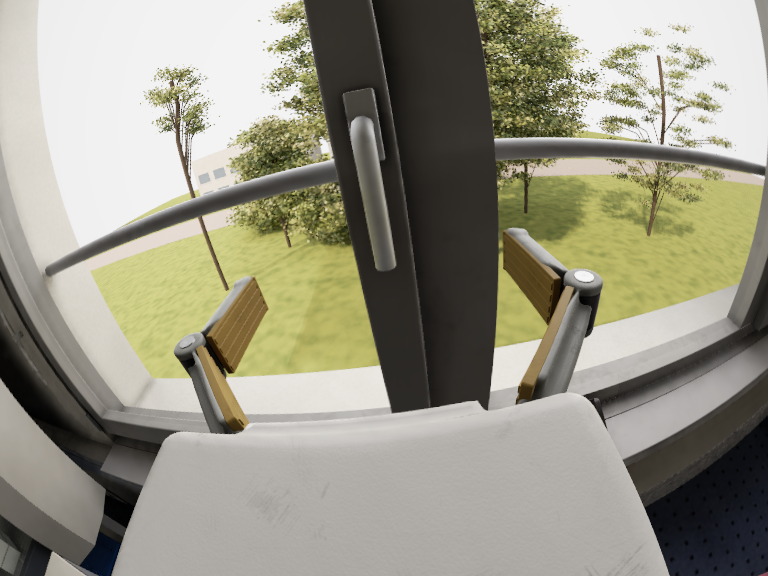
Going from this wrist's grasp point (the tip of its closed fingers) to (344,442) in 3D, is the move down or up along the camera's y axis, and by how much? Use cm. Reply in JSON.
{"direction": "down", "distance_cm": 3.7}

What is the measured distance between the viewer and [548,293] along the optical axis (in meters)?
0.116

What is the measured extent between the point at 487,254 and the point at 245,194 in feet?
1.166

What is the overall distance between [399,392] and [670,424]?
0.634m

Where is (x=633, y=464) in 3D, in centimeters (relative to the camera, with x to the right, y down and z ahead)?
(72.1, 51.0, 57.8)

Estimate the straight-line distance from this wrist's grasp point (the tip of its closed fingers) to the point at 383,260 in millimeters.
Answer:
86

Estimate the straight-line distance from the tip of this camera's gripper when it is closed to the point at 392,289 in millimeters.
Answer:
171

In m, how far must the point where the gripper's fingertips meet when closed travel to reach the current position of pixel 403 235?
0.147

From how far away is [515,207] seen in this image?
1423.0 cm

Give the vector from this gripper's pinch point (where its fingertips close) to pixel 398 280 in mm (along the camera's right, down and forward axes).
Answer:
(19, 2, 165)

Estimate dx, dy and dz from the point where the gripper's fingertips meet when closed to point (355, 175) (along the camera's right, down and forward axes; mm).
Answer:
(-24, -97, 107)

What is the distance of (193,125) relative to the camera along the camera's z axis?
819.5 centimetres

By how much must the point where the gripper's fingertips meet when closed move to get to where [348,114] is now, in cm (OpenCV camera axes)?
(-2.8, -14.4, 7.0)

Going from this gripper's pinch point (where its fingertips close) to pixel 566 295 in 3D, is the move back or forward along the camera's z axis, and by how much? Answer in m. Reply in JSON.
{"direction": "back", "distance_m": 0.073}

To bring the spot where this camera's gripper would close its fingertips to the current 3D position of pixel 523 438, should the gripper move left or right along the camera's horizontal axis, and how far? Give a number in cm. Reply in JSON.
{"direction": "right", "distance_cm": 2.6}

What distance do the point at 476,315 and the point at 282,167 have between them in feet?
40.957

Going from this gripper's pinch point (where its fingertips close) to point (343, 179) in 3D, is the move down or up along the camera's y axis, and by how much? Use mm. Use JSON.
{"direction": "up", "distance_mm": 94}

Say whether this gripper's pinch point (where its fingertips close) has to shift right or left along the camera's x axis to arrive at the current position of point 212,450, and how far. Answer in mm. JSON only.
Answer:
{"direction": "left", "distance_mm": 32}

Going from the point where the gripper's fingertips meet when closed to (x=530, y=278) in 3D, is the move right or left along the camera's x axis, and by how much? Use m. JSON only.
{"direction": "right", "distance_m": 0.071}

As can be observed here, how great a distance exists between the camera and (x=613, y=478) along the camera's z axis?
0.031 m
